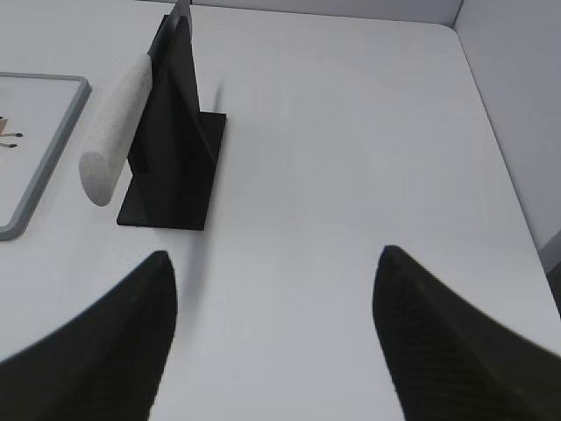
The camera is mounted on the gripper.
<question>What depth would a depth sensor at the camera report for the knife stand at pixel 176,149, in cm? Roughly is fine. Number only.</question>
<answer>39</answer>
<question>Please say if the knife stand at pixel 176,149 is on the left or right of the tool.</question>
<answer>left</answer>
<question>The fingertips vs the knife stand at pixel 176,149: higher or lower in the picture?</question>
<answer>lower</answer>
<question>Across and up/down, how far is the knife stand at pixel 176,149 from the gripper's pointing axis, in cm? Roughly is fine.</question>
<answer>left: 9 / down: 5</answer>
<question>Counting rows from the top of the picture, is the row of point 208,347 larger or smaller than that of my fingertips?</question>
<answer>larger</answer>
